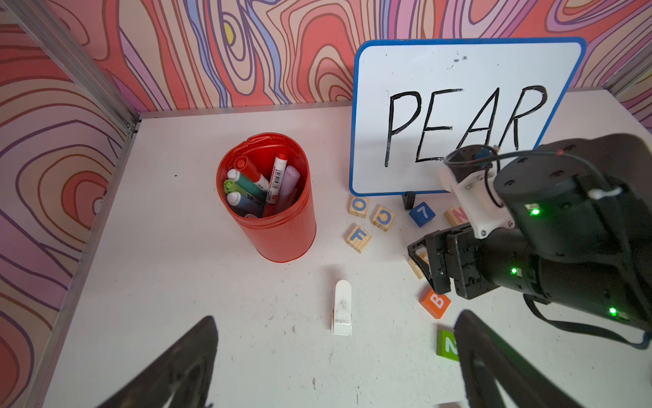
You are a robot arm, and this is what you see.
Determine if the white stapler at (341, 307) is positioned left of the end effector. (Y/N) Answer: N
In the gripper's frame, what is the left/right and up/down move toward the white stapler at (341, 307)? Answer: It's 20 mm to the right and 161 mm down.
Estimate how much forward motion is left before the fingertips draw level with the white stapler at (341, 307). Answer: I'd say 143 mm.
